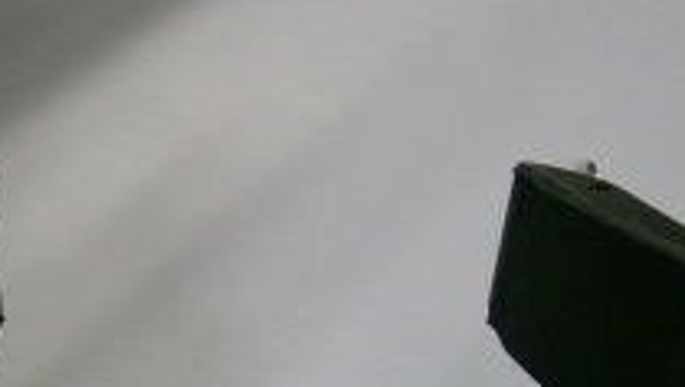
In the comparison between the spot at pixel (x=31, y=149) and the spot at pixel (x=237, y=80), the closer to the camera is the spot at pixel (x=31, y=149).
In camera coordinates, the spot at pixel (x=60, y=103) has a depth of 208 millimetres.
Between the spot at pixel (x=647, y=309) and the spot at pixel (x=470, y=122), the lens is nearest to the spot at pixel (x=647, y=309).
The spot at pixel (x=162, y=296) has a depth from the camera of 190 millimetres.
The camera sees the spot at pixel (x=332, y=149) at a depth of 234 millimetres.
